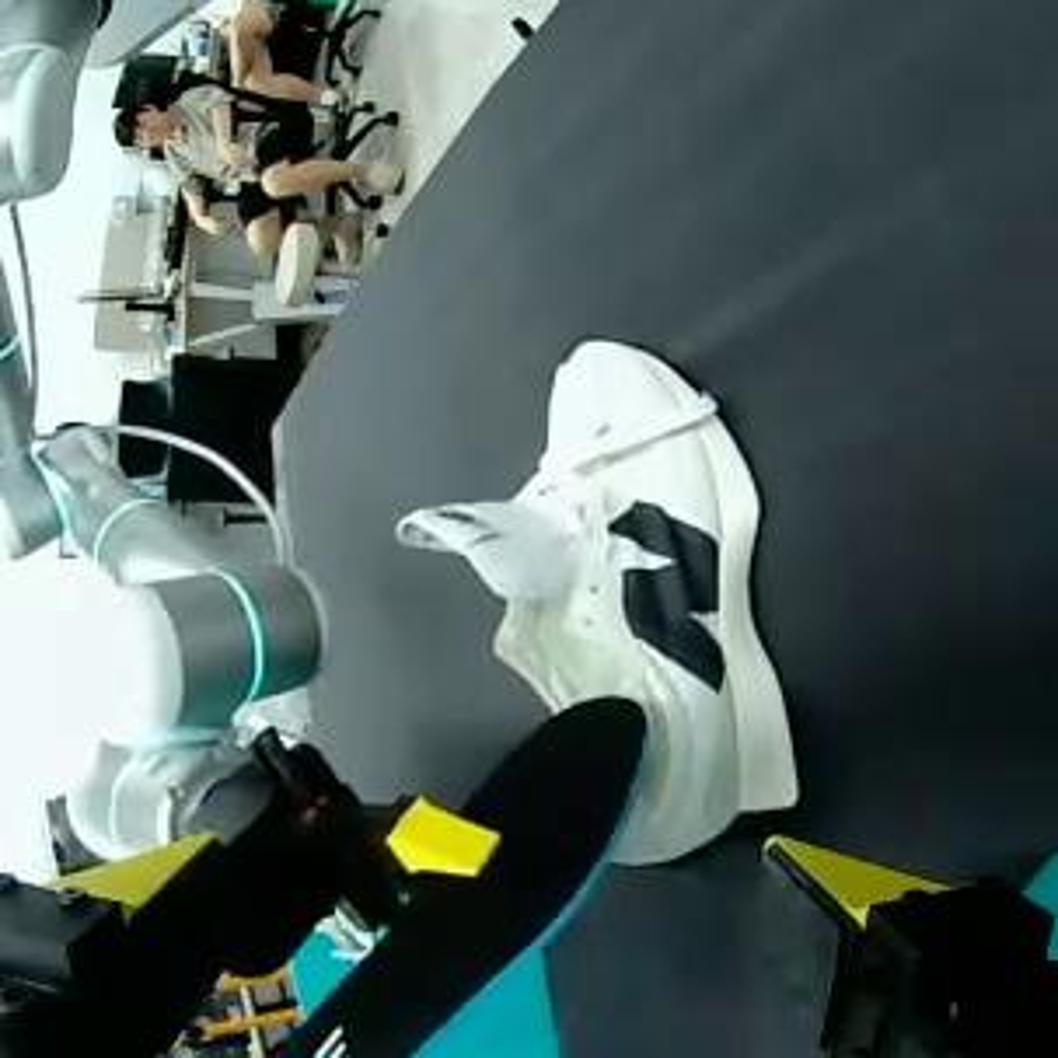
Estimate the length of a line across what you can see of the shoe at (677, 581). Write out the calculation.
Real size ≈ 14.6 cm
Edge pixels: (525, 683), (760, 526)
Size in pixels = √((760 − 525)² + (683 − 526)²) = 283 px
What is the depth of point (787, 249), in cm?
33.8
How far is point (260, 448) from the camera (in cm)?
221.3
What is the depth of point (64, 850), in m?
2.34
